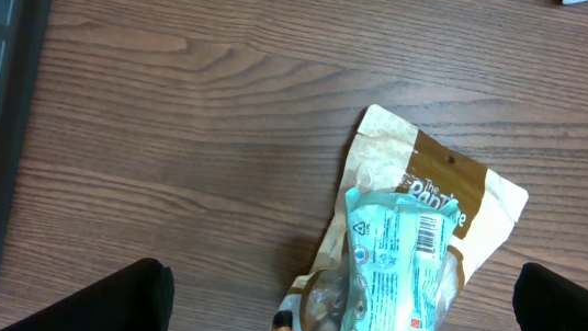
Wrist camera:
| hand lateral shift for the teal packet at (399,230) | right 43 mm |
| the brown snack bag at (397,162) offset from fingertips along pointing direction | 162 mm |
| jaw tip to the little barcode at (429,220) distance | 163 mm |
| the brown snack bag at (397,162) lateral offset from jaws | right 44 mm |
| the teal packet at (399,230) depth estimate | 243 mm |
